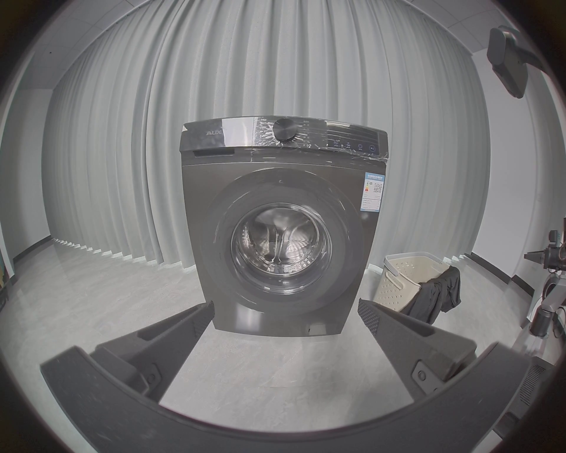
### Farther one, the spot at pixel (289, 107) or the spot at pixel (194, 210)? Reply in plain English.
My answer is the spot at pixel (289, 107).

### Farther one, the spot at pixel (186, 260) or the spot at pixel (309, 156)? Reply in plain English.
My answer is the spot at pixel (186, 260).

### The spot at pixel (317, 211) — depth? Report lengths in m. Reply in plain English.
Approximately 0.390 m.

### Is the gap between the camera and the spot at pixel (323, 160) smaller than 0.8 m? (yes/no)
Yes.

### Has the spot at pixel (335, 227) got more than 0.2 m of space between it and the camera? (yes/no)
Yes.

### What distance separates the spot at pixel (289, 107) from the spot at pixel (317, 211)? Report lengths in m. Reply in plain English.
I get 0.744 m.

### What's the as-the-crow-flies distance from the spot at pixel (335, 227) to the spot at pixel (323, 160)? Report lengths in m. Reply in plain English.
Just about 0.179 m.

